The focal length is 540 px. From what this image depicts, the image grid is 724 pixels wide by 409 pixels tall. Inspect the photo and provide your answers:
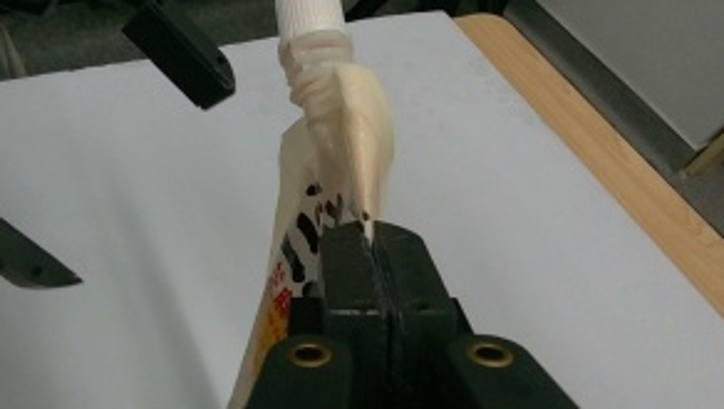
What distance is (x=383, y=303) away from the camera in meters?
0.078

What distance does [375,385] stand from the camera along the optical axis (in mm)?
75

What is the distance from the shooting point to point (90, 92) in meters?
0.383

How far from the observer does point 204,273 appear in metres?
0.315

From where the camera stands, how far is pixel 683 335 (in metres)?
0.363

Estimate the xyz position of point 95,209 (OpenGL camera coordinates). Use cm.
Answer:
(-16.7, -0.3, -32.5)

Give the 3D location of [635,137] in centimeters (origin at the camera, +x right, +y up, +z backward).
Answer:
(71.3, 17.3, -147.9)

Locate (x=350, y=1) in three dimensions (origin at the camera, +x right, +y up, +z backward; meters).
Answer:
(-0.035, 0.559, -1.514)

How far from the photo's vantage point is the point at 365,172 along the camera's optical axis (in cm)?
9.7

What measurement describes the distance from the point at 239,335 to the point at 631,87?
4.831ft

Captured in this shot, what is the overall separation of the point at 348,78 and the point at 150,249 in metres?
0.256

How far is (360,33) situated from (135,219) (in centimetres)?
27.0

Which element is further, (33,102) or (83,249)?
(33,102)

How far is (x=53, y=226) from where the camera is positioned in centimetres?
31.1

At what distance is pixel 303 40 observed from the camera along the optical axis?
0.103 metres

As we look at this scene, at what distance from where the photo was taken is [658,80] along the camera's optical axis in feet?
4.684

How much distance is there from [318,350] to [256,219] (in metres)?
0.286

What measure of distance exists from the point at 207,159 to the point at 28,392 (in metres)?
0.181

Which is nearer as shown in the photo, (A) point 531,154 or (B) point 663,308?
(B) point 663,308

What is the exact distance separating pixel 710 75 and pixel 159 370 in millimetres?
1446

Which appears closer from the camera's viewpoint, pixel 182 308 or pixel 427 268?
pixel 427 268

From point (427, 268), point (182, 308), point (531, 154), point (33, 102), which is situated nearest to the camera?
point (427, 268)

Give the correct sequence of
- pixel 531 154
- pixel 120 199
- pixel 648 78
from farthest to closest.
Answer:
pixel 648 78 → pixel 531 154 → pixel 120 199
